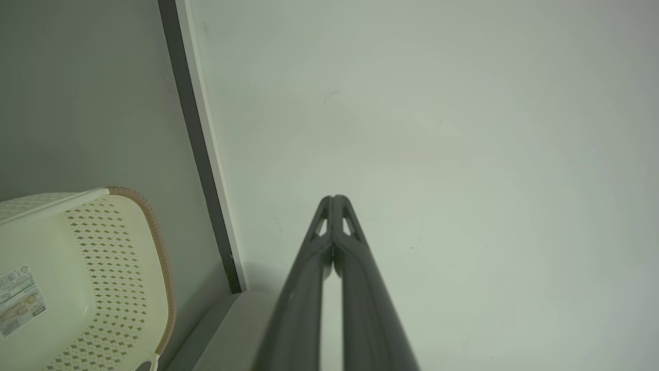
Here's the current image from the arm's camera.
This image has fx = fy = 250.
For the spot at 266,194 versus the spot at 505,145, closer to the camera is the spot at 505,145.
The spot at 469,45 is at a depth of 42.6 cm.
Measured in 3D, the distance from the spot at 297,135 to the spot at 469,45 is 36.7 cm.
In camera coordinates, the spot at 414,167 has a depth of 54.6 cm.
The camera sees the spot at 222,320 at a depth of 60.2 cm.
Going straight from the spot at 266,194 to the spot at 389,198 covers 30.5 cm.
